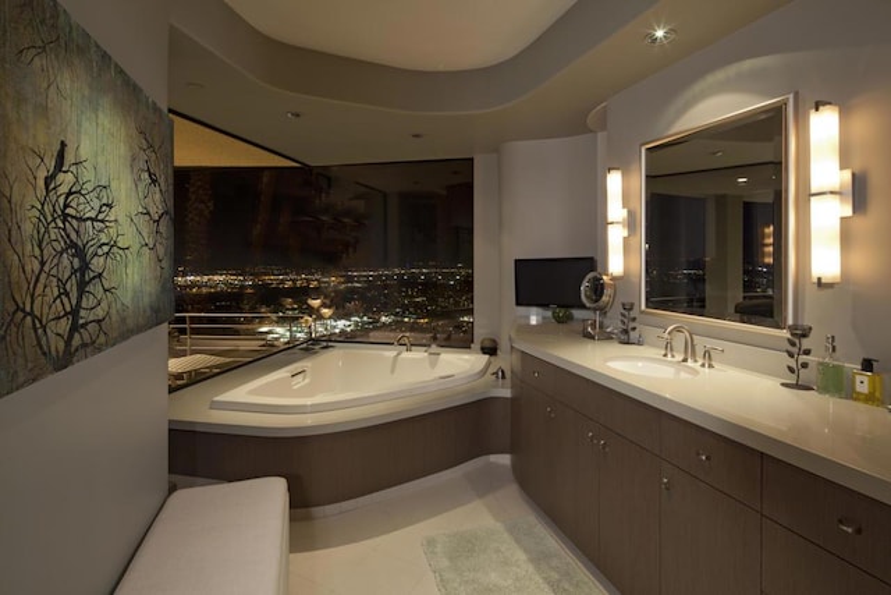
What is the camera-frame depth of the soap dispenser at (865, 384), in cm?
153.3
